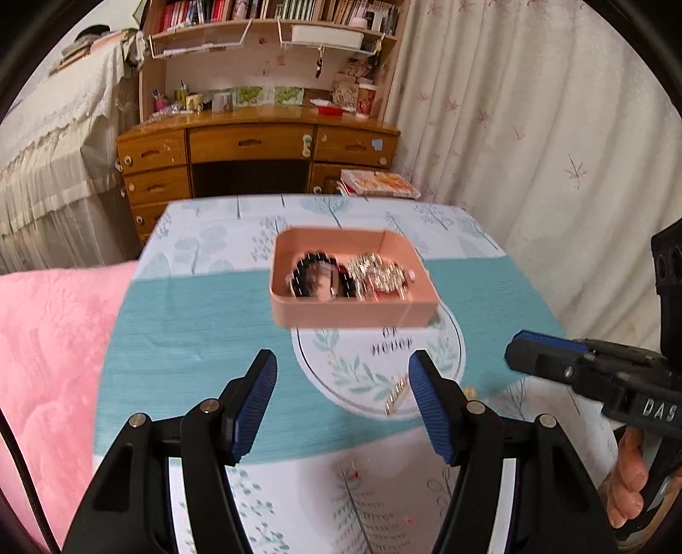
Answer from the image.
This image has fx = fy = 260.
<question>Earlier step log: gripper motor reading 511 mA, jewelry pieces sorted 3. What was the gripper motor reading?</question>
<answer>The gripper motor reading was 511 mA.</answer>
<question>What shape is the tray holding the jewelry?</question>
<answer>Rectangular with rounded corners</answer>
<question>Estimate the true distance between the pink tray at (354, 315) and the spot at (397, 396). Answer in cm. Digits only.</question>
<answer>9.3</answer>
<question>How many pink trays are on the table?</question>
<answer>There is one pink tray on the table.</answer>
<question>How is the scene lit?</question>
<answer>Brightly and fairly evenly</answer>
